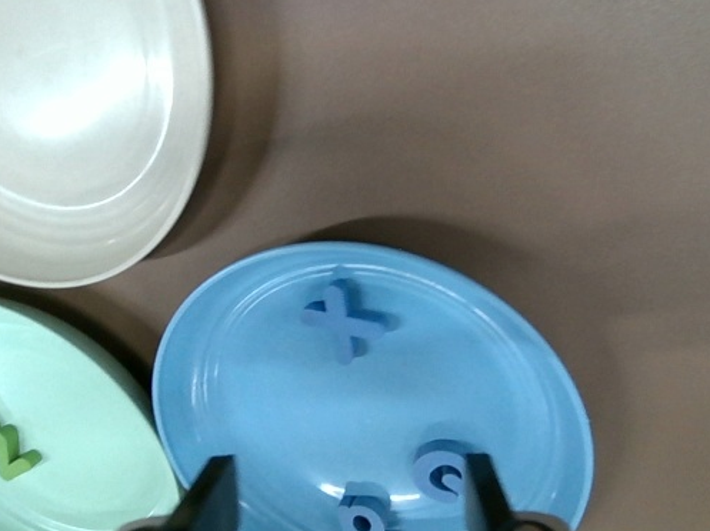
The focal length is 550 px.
Prompt: Estimate the distance that separates pixel (262, 483) and the blue letters at (345, 321). [cm] Roughly is fine. Spell it out.
Response: Eleven centimetres

Prompt: the depth at the blue letters at (345, 321)? [cm] Roughly is fine. Spell it out.
Response: Twenty-four centimetres

Prompt: distance from camera to pixel (487, 351)? [cm] Roughly is fine. Spell it out.
Response: Twenty-three centimetres

Prompt: what is distance of pixel (262, 483) to the camera
[cm] Roughly is fine. Spell it out.
Response: Twenty-nine centimetres

Prompt: Find out if pixel (423, 127) is farther than 10 centimetres from the camera
True or false?
Response: True

Prompt: Could you estimate how far pixel (619, 2) is from the camera? [cm] Roughly is fine. Spell it out.
Response: Seventeen centimetres

Prompt: How far back from the lens is pixel (285, 169)? [cm] Roughly is fine. Spell it out.
Response: Twenty-three centimetres

